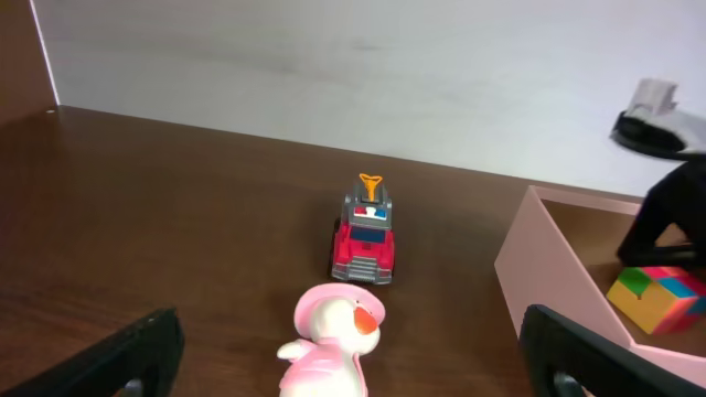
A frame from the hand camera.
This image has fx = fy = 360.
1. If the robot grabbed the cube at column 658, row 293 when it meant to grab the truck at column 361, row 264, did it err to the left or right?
right
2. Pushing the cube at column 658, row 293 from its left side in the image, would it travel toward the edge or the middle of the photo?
the edge
